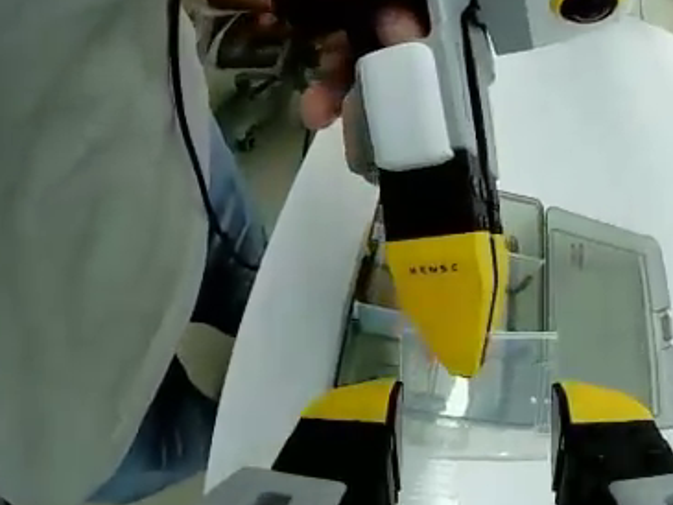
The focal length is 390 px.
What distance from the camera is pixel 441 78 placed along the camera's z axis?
8.6 cm

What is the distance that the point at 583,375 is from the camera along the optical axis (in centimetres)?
21.8

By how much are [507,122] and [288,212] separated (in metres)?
0.239

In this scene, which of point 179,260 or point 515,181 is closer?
point 179,260

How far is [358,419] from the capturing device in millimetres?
93

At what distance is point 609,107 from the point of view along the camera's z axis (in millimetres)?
369

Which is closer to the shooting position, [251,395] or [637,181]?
[251,395]

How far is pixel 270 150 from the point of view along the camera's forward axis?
1.336 m

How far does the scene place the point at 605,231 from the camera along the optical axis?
25.4cm

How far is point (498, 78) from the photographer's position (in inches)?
15.41

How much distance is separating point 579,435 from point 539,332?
147 millimetres

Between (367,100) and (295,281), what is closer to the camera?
(367,100)

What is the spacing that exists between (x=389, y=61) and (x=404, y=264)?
5.3 cm

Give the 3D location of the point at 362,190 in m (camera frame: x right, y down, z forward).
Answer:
(0.021, -0.051, 0.321)

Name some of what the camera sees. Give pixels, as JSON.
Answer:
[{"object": "thin clear divider", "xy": [485, 387]}, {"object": "clear plastic fixture box", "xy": [378, 336]}]

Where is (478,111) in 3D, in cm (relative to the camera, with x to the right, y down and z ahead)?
(5.0, -5.2, 12.8)

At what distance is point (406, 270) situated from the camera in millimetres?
105

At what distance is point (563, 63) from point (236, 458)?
0.567 m
